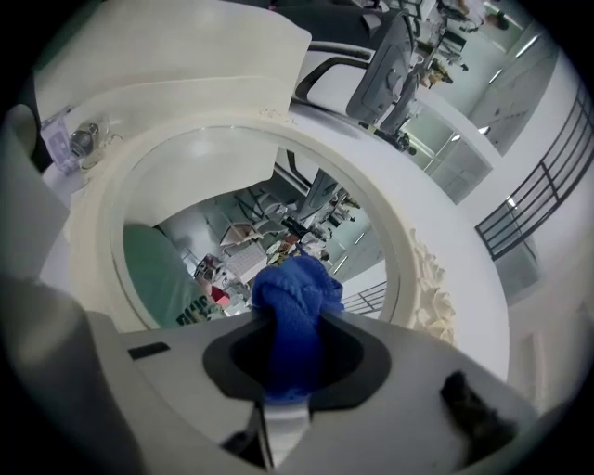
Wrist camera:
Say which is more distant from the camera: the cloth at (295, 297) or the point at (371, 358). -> The cloth at (295, 297).
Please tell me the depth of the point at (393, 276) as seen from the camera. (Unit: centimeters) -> 19.1 cm.
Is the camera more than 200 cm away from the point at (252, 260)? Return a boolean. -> True
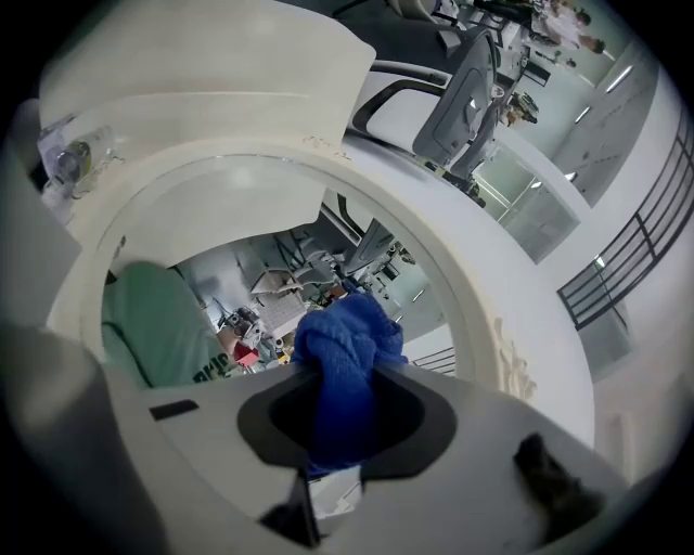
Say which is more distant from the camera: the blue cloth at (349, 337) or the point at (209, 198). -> The point at (209, 198).
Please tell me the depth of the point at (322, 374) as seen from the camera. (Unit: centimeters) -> 8.5 cm.
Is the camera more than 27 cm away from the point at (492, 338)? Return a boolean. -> False
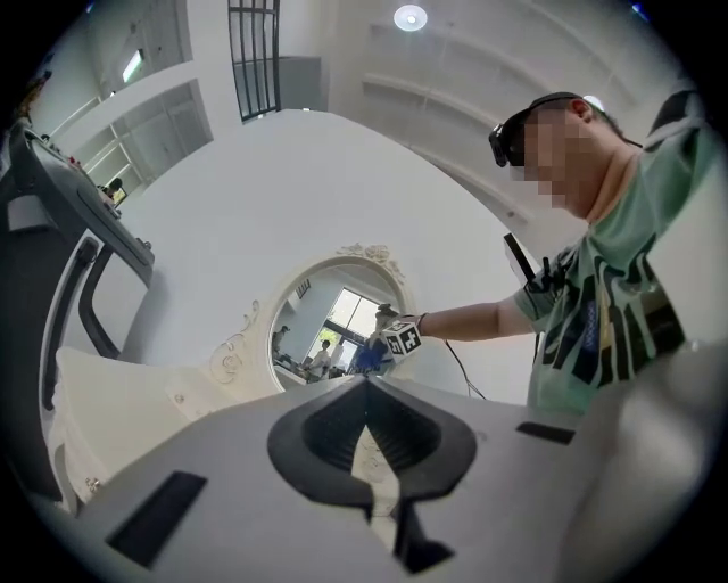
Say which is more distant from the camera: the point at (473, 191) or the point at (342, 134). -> The point at (473, 191).
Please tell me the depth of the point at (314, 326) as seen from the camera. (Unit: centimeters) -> 61.2 cm.
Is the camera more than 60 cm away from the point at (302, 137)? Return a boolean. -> True
